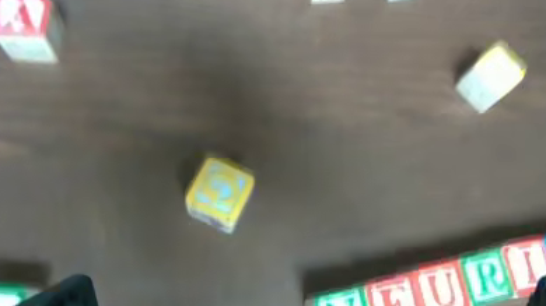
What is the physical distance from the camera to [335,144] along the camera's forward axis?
0.311m

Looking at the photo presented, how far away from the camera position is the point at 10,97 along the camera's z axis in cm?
29.7

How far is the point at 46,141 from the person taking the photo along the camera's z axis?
11.40 inches

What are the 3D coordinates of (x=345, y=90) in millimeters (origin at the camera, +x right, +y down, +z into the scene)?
(53, -46, 327)

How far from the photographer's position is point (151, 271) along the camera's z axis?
0.270 meters

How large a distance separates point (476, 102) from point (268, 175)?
0.168m

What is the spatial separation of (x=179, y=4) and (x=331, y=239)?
200mm

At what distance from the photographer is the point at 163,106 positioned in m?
0.306

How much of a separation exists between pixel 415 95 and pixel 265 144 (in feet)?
0.394

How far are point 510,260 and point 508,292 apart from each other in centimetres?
1.9

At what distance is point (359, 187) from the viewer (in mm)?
302

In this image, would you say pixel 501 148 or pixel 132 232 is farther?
pixel 501 148

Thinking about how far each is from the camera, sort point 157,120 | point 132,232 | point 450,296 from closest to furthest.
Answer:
point 450,296 → point 132,232 → point 157,120

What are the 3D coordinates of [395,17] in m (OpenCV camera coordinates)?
(0.099, -0.109, 0.356)

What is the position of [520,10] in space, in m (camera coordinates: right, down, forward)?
(0.215, -0.124, 0.375)

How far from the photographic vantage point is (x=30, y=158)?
28.5 centimetres

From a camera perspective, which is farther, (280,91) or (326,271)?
(280,91)

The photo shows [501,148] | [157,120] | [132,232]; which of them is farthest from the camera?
[501,148]

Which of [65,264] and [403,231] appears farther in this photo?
[403,231]

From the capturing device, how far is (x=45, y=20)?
0.931 ft

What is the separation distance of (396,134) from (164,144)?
0.159m

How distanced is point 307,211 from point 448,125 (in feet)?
0.418

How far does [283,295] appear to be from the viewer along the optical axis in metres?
0.274
